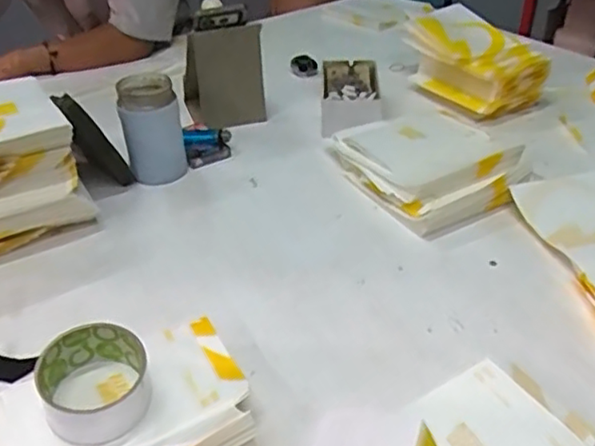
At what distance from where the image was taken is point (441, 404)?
0.546 m

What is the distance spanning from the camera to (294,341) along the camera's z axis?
0.620 m

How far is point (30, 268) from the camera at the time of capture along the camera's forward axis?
73.7 centimetres

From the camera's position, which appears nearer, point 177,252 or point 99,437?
point 99,437

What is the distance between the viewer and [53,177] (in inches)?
29.87

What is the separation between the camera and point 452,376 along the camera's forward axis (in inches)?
22.48

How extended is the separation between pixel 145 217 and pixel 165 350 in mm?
274

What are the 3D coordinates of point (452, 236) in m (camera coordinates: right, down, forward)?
(0.183, 0.016, 0.748)

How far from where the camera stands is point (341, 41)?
4.646 ft

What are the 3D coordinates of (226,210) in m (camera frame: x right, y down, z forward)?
(-0.090, -0.016, 0.805)

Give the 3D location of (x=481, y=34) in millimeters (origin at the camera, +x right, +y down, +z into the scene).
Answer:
(311, -318, 1067)

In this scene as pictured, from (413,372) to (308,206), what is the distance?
0.965 feet

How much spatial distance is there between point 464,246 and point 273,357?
27.0 cm

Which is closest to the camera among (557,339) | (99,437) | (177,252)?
(99,437)

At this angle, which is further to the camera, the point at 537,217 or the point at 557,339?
the point at 537,217

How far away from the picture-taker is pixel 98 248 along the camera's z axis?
75.4cm

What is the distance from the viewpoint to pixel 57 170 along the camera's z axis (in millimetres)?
753

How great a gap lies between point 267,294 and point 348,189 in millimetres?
224

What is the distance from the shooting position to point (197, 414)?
50.4cm

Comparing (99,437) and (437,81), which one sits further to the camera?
(437,81)

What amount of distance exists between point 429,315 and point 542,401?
13.5 centimetres

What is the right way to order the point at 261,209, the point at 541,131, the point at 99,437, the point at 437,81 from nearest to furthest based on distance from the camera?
the point at 99,437 → the point at 261,209 → the point at 541,131 → the point at 437,81

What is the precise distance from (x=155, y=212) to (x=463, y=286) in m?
0.391
